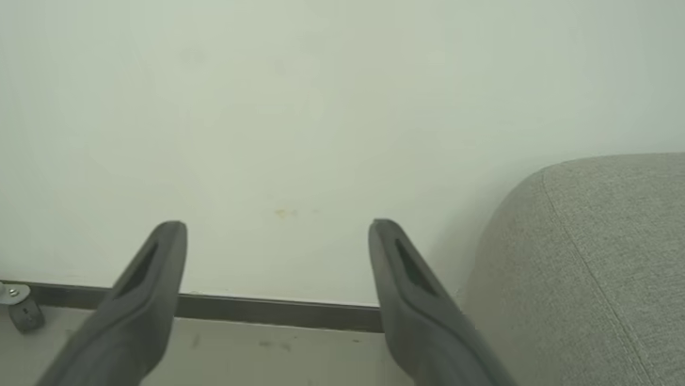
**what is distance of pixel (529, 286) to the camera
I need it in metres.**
0.392

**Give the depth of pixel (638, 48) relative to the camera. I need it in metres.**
0.481

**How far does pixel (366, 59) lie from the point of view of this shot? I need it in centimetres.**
51.5

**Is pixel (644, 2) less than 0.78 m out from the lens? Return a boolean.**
True

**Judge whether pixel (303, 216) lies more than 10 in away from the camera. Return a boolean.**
True

